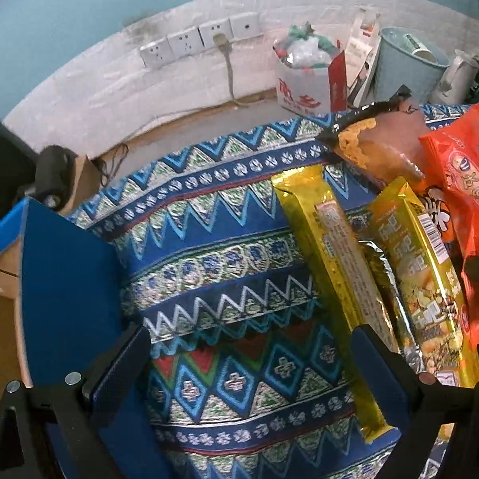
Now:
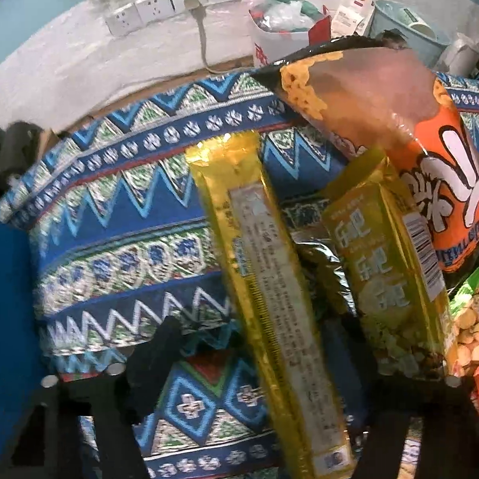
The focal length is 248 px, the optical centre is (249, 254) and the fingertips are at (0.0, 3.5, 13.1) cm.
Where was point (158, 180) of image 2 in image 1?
[250, 198]
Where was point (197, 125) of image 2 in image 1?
[275, 159]
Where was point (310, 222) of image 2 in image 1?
[359, 228]
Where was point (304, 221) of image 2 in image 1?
[355, 228]
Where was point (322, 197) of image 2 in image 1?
[366, 211]
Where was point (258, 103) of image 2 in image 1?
[317, 144]
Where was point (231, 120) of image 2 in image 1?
[298, 156]
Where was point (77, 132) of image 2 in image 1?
[166, 157]
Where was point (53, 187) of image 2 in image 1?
[146, 201]
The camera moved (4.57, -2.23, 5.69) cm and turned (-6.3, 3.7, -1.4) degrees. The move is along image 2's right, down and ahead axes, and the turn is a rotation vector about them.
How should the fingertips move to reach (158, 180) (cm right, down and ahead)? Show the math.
In image 1: (250, 198)
Lens distortion: too large to triangulate
Depth ≈ 14.1 cm
Right of the camera ≈ -5.6 cm
Down from the camera ≈ -4.6 cm
Offset = (right, down, depth) - fingertips = (-5.6, -4.6, 14.1) - (0.0, 3.5, 13.1) = (-5.6, -8.1, 1.0) cm
If I closed now, would that point be between the fingertips? no
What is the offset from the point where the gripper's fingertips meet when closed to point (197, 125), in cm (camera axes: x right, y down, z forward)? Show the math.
In image 1: (275, 159)
Lens distortion: too large to triangulate
Depth ≈ 14.2 cm
Right of the camera ≈ -3.3 cm
Down from the camera ≈ -8.3 cm
Offset = (right, down, depth) - fingertips = (-3.3, -8.3, 14.2) - (0.0, 3.5, 13.1) = (-3.3, -11.8, 1.1) cm
If I closed now, would that point be between the fingertips? no
